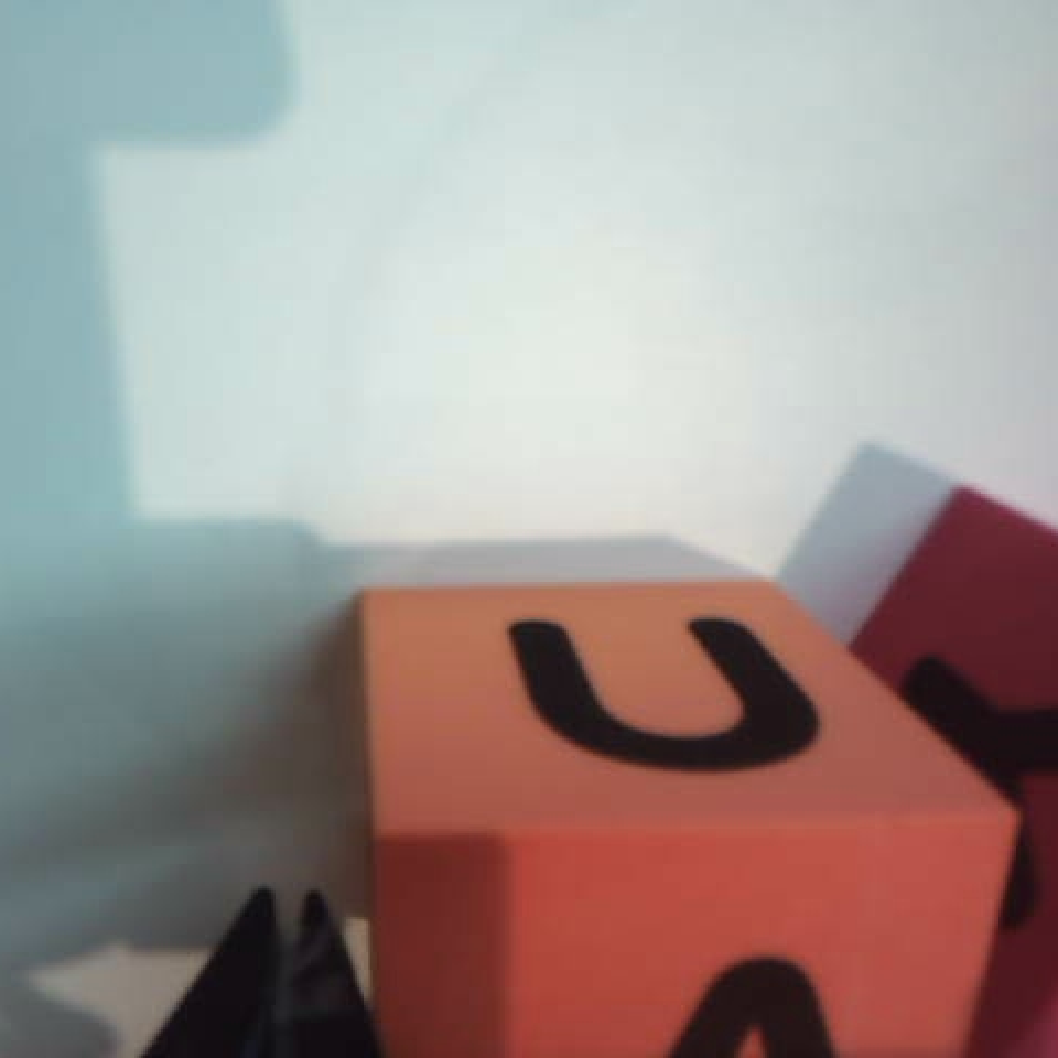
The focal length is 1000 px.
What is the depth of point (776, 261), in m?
0.114
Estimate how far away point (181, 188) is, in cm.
11.0
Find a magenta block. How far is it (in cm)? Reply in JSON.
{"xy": [981, 662], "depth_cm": 10.7}
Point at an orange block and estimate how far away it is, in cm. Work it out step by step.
Location: (673, 816)
Opposite edges: (373, 819), (1017, 819)
Span in pixels = 1017 - 373 = 644 px
Real span: about 5.0 cm
Depth = focal length * real span / span in pixels = 1000 * 5.0 / 644 = 7.8 cm
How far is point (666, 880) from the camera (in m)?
0.077
